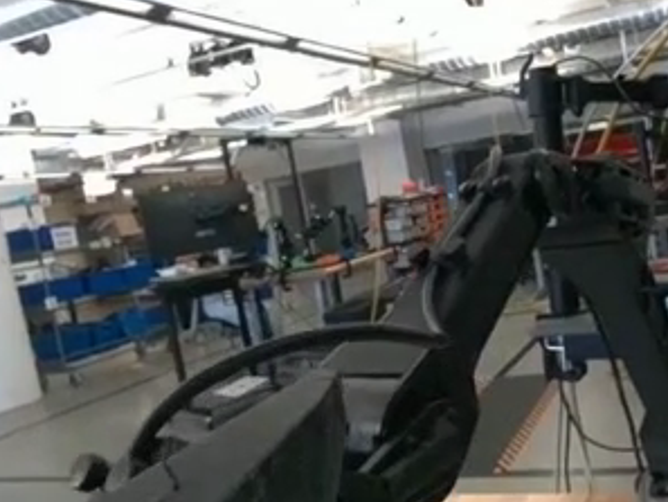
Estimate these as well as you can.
How much distance separates the camera from the spot at [495, 23]? Use m. Number only.
Answer: 4.86
what depth is the spot at [453, 255] at
Use m. Number only.
Answer: 0.37
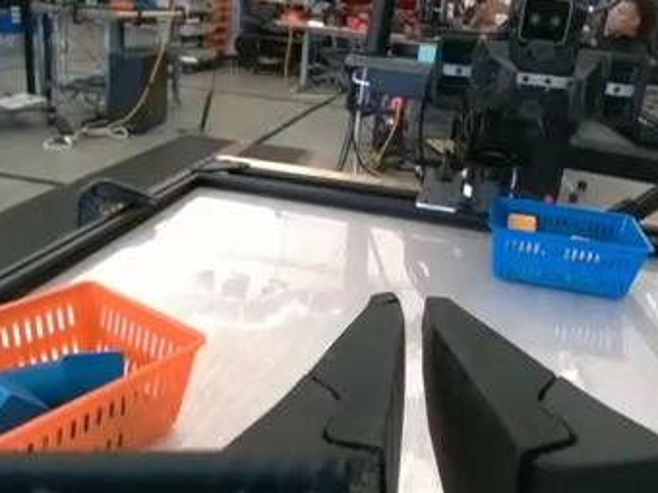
How much distance separates the camera from the spot at [211, 364]? Use m. Number only.
Answer: 0.38
what depth is the spot at [2, 391] at
Use m. Number only.
Answer: 0.30
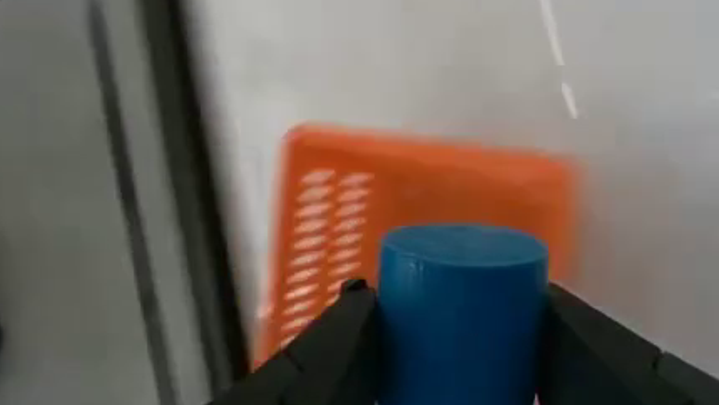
How much distance separates the camera from the spot at [201, 295]? Use m. Number only.
Answer: 0.30
what depth is the spot at [191, 199] at
Use m. Number only.
Answer: 0.30
